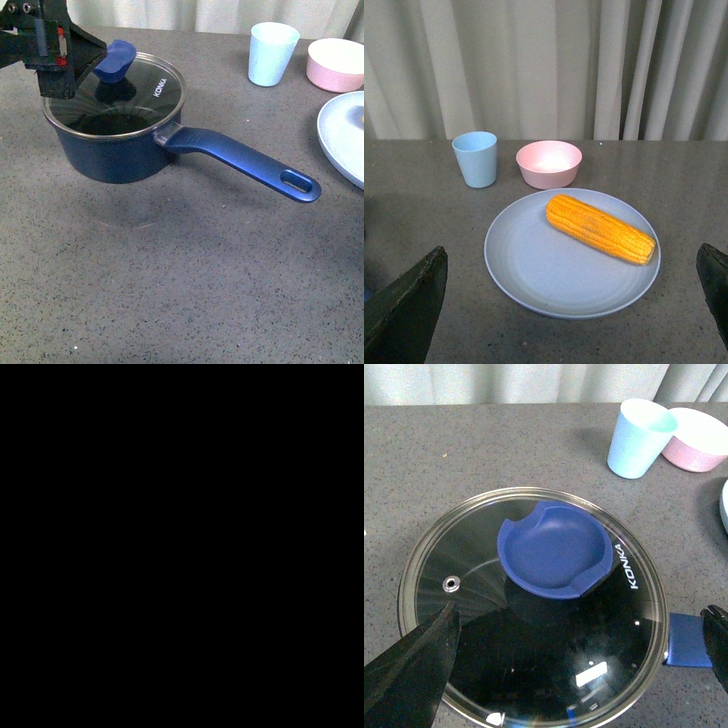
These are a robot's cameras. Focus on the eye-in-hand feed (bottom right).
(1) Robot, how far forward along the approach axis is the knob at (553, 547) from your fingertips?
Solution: The knob at (553, 547): 2.7 in.
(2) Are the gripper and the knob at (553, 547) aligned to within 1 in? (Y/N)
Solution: Y
